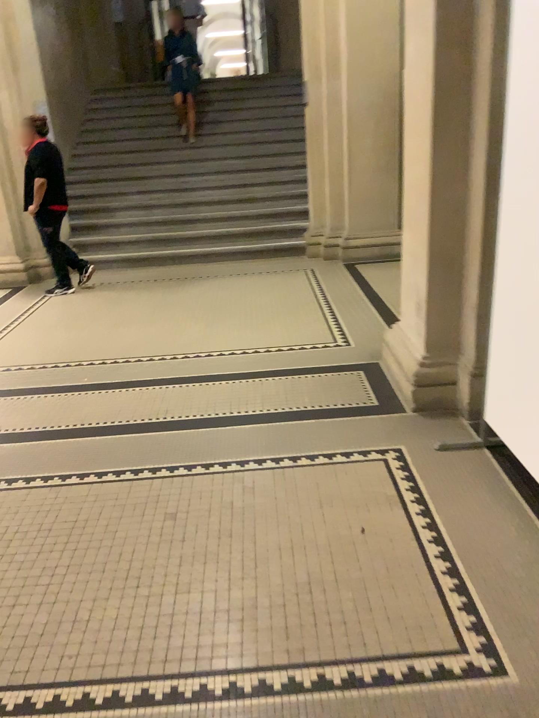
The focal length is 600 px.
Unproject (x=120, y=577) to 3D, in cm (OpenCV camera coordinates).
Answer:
(-50, 77, 204)

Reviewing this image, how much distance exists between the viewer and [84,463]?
2.72 metres

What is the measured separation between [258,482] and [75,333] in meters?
2.48

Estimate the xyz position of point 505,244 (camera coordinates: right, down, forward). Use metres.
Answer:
(0.89, -0.40, 2.26)

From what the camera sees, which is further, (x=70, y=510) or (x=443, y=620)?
(x=70, y=510)

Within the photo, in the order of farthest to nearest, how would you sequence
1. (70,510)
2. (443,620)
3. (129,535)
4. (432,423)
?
(432,423), (70,510), (129,535), (443,620)

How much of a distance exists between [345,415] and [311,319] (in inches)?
63.9

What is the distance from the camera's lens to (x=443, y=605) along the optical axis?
1813 mm

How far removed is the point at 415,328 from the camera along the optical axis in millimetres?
3193

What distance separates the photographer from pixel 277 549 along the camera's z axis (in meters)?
2.12

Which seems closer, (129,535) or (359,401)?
(129,535)

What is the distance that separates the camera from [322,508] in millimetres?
2334

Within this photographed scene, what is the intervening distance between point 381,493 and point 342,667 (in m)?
0.85

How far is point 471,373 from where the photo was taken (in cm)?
287

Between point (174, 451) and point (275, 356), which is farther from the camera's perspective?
point (275, 356)

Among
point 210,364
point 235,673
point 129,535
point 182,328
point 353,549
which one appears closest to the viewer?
point 235,673

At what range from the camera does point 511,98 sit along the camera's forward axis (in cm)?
207

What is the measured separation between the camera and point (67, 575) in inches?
81.2

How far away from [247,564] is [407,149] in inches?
79.6

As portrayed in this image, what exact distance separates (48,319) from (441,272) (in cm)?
324

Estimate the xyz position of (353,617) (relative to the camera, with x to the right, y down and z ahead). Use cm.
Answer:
(26, 80, 180)

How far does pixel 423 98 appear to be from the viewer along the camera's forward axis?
2711 millimetres

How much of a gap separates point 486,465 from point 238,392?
1.40m
